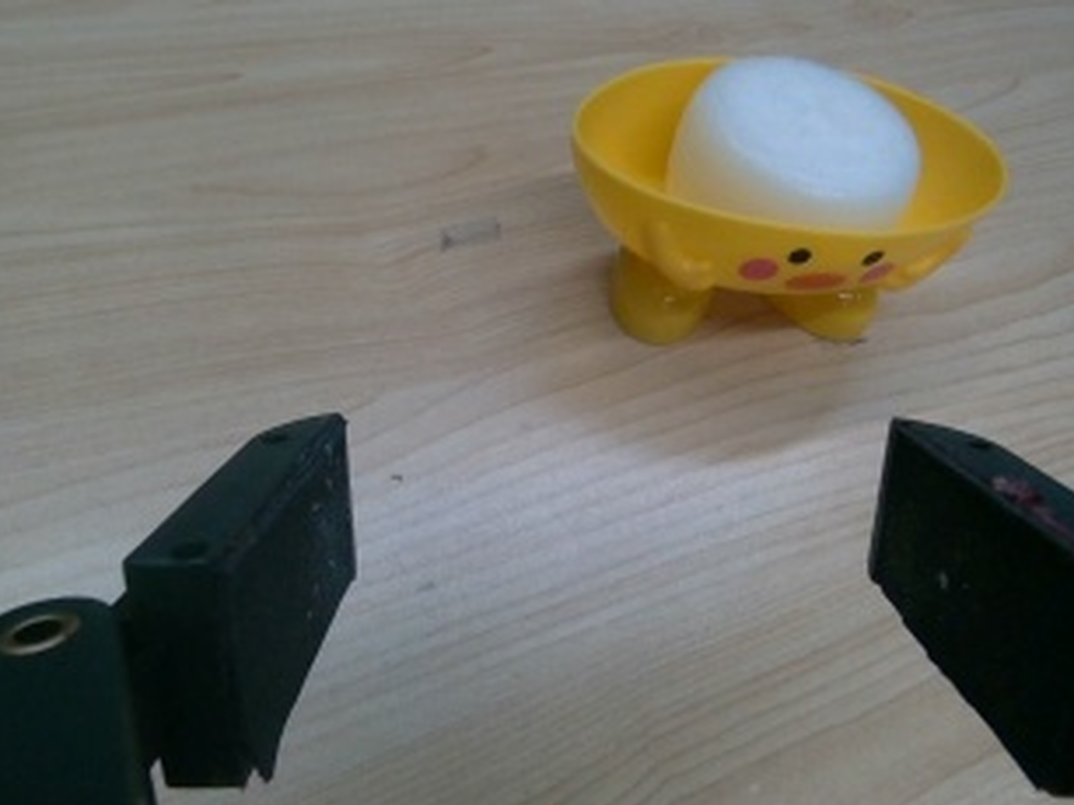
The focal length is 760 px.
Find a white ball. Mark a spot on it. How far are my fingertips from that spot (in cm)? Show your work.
Where the fingertips would meet: at (603, 471), depth: about 11.4 cm
White ball: at (792, 145), depth: about 19.3 cm
Ahead = object depth - fingertip depth = 19.3 - 11.4 = 7.9 cm
Right of the fingertips: about 5.5 cm
Down from the fingertips: about -7.8 cm
Straight-line distance = sqrt(ahead^2 + right^2 + down^2) = sqrt(7.9^2 + 5.5^2 + (-7.8)^2) = 12.4 cm
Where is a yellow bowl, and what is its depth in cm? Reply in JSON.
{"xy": [701, 239], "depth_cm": 19.1}
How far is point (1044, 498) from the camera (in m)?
0.076
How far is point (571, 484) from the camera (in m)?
0.203
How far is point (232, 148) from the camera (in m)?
0.254
